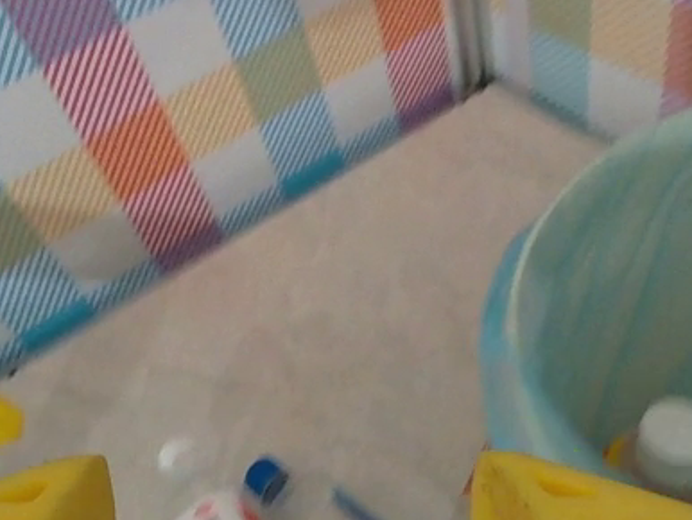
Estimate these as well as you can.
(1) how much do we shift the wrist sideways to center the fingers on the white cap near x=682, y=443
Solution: 0.168m to the right
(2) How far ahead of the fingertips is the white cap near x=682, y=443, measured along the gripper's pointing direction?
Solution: 0.157m
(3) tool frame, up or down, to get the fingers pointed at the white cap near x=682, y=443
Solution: down
